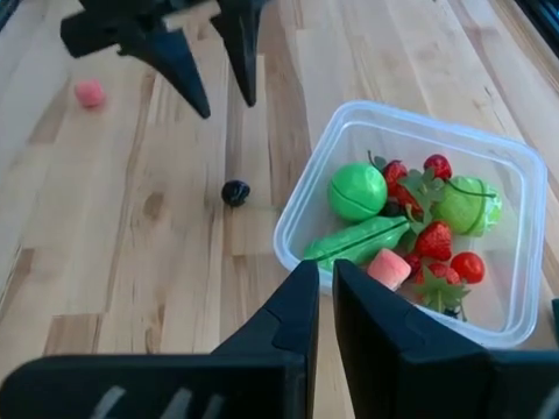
Prompt: What's the depth to the surface at (x=330, y=263)? Answer in cm. A rough figure will do. Tell me briefly.
Response: Maybe 32cm.

Prompt: What's the depth to the surface at (x=263, y=42)? Answer in cm. A rough figure will do. Tell me briefly.
Response: Maybe 55cm.

Prompt: What's the depth to the surface at (x=56, y=200)? Answer in cm. A rough figure will do. Tell me briefly.
Response: Maybe 40cm.

Prompt: What's the depth to the surface at (x=297, y=284)? Answer in cm. A rough figure will do. Tell me briefly.
Response: Maybe 9cm.

Prompt: What's the depth to the surface at (x=78, y=318)? Answer in cm. A rough figure will do. Tell me briefly.
Response: Maybe 33cm.

Prompt: What's the depth to the surface at (x=16, y=261)? Answer in cm. A rough figure will do. Tell me briefly.
Response: Maybe 36cm.

